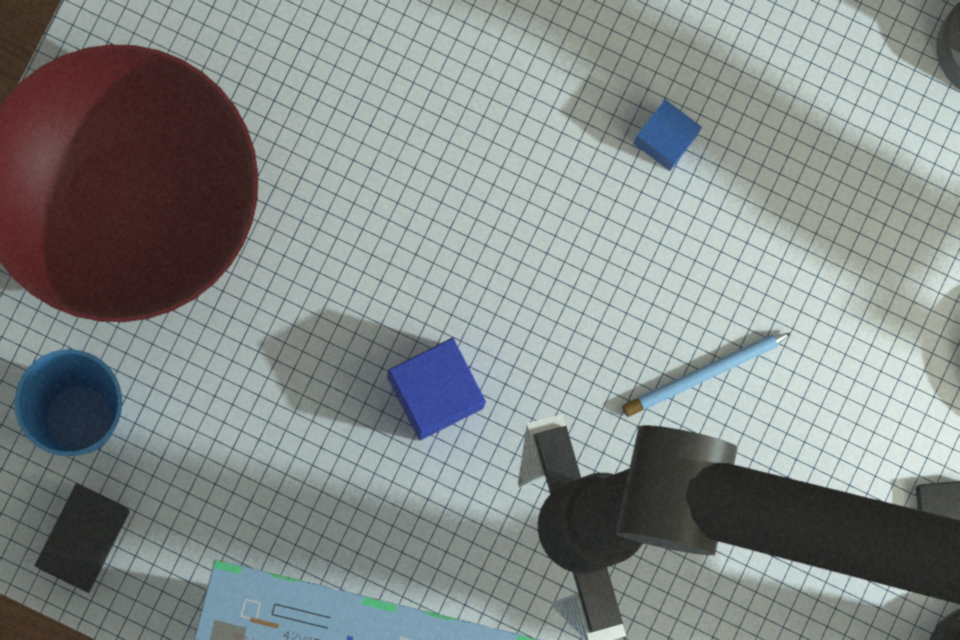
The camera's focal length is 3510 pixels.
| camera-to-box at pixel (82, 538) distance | 241 cm |
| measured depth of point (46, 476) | 246 cm |
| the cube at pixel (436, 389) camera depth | 243 cm |
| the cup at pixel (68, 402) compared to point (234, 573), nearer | point (234, 573) |
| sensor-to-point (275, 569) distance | 246 cm |
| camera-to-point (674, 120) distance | 248 cm |
